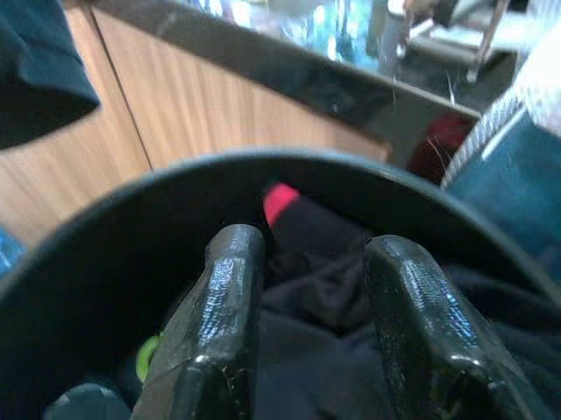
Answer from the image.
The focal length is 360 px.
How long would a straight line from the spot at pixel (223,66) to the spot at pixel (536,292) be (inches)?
27.3
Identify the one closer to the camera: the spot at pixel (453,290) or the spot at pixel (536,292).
spot at pixel (453,290)
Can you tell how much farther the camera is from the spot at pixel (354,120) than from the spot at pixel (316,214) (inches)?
12.3
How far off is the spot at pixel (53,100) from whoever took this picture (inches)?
7.6
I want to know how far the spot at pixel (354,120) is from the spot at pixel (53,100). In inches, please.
17.8
